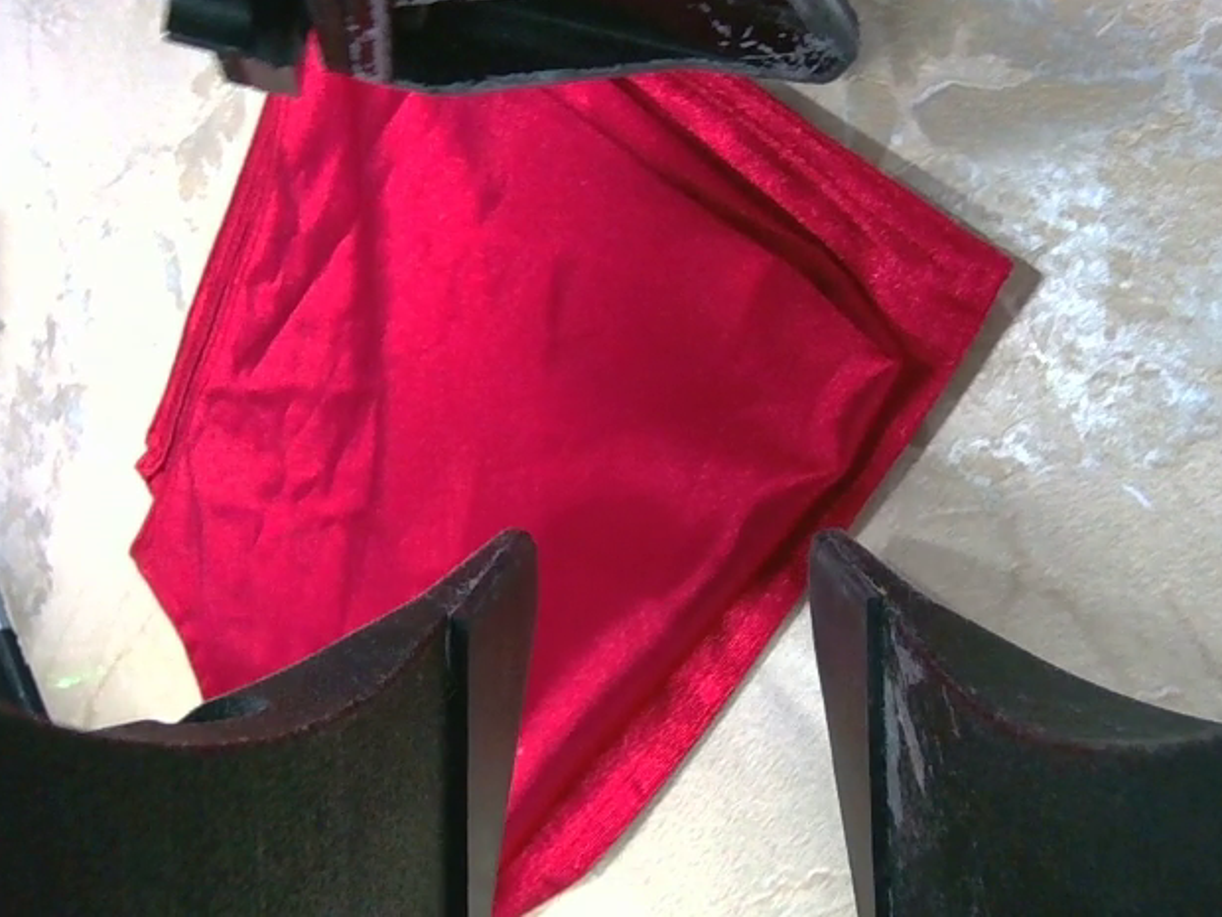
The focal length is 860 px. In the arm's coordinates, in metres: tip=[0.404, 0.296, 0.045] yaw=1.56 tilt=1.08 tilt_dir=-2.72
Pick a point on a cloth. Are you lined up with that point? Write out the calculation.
Cloth: pixel (586, 320)
Going straight down, the gripper lands at: (753, 538)
Error right in the image ≈ -0.045 m
Error up in the image ≈ 0.049 m
Image right, in the arm's axes = (cos(yaw), sin(yaw)) = (cos(1.56), sin(1.56)) = (0.011, 1.000)
Image up, in the arm's axes = (-sin(yaw), cos(yaw)) = (-1.000, 0.011)
Move = error right × image right + error up × image up = -0.045 × (0.011, 1.000) + 0.049 × (-1.000, 0.011) = (-0.049, -0.044) m
New position = tip + move = (0.404, 0.296) + (-0.049, -0.044) = (0.355, 0.252) m
Length of the move = √((-0.049)² + (-0.044)²) = 0.066 m
Lined up (within 0.02 m)? 0.066 ≥ 0.02, so no
